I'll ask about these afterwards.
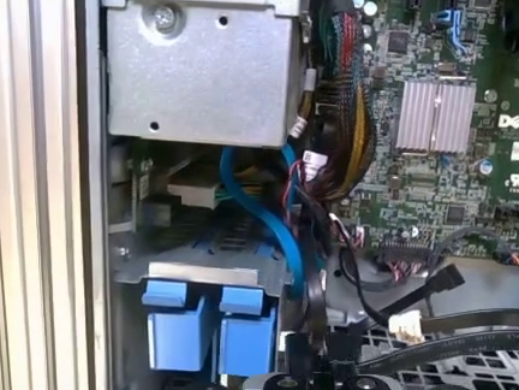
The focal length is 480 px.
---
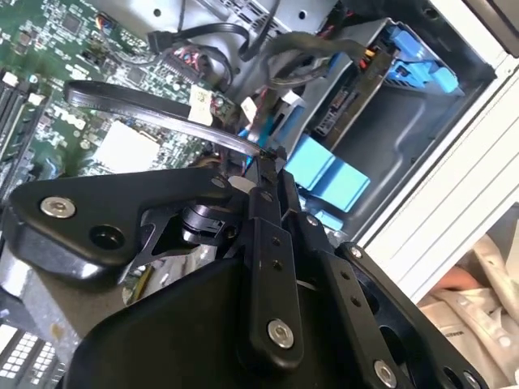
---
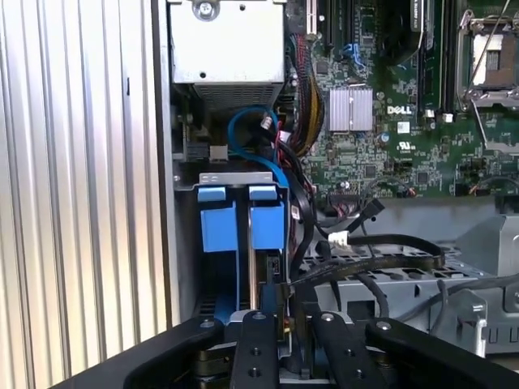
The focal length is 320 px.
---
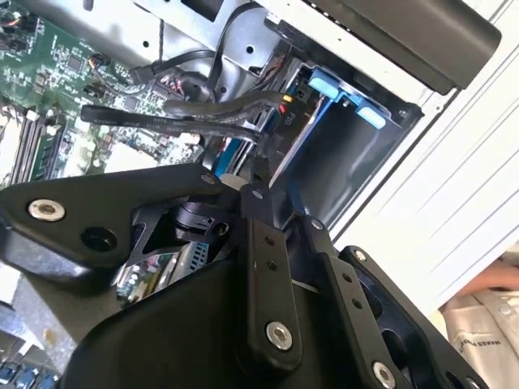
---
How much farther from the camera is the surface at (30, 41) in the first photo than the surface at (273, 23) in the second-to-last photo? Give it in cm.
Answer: 15.6
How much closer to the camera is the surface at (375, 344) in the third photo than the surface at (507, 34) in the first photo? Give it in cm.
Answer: 14.9
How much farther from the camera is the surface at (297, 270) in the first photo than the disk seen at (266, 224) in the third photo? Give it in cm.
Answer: 3.2
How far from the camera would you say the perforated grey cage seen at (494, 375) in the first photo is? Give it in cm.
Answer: 28.7
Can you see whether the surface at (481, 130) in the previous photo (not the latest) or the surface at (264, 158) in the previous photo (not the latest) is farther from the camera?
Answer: surface at (481, 130) in the previous photo (not the latest)
